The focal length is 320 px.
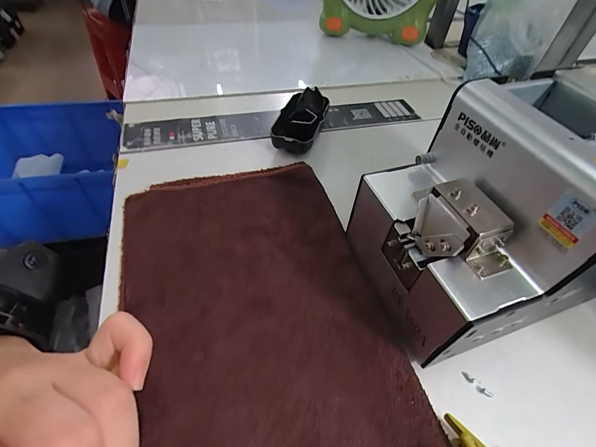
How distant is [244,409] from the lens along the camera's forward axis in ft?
0.662

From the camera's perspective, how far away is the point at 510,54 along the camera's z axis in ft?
1.689

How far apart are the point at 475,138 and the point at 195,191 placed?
0.246m

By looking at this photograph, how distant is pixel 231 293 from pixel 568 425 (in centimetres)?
25.5

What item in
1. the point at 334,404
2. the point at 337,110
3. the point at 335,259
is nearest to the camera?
the point at 334,404

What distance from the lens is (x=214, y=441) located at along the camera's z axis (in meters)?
0.189

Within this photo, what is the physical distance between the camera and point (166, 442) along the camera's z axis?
0.606ft

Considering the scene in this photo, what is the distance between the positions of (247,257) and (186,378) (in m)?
0.102

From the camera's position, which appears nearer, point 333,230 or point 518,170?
point 518,170

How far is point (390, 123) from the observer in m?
0.438

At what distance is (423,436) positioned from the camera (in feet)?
0.642

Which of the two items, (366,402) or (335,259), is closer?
(366,402)

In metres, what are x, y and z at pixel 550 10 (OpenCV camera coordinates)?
(0.360, -0.304, 0.450)

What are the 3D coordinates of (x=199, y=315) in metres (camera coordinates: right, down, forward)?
(-0.075, 0.070, 0.238)

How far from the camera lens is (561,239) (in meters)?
0.168

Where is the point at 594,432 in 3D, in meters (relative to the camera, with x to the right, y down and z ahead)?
(0.202, 0.143, 0.216)

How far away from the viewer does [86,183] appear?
29.56 inches

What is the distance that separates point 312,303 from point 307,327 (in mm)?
21

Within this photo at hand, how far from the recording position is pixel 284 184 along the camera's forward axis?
0.331m

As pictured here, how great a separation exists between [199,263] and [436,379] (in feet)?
0.665

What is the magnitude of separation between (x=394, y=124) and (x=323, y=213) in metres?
0.212

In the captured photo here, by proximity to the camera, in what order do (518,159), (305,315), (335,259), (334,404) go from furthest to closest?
1. (335,259)
2. (305,315)
3. (334,404)
4. (518,159)

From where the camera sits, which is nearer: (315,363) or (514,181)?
(514,181)
